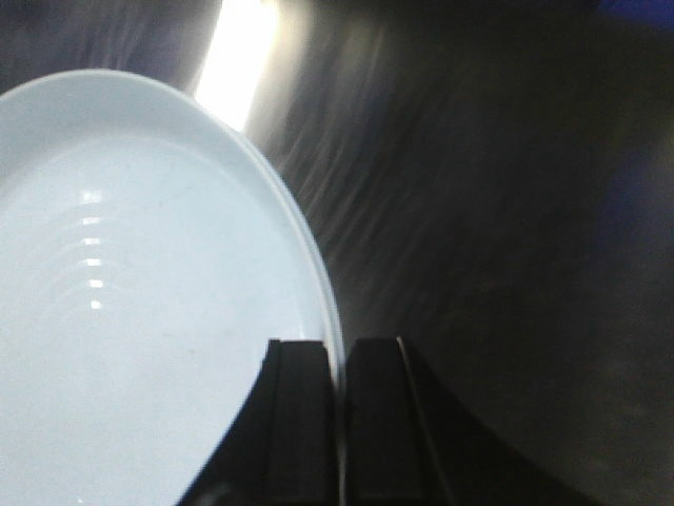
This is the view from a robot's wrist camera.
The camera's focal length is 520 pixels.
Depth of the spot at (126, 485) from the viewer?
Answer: about 152 millimeters
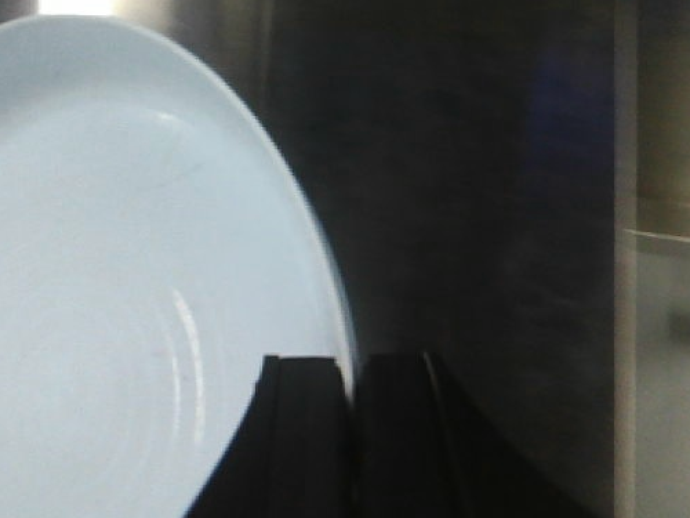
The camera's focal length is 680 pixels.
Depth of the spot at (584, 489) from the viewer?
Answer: about 242 millimeters
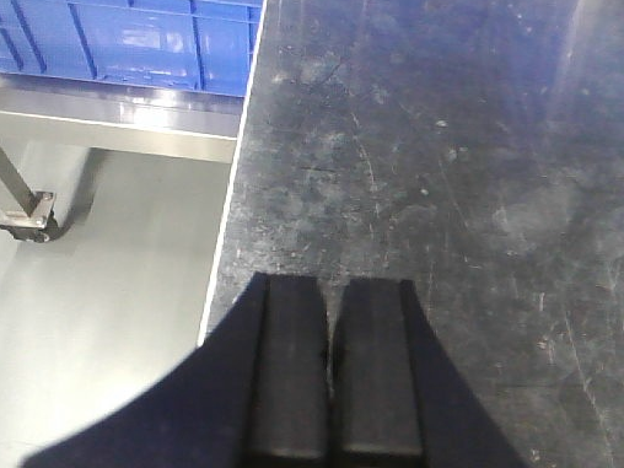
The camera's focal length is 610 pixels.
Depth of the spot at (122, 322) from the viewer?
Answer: about 1075 millimeters
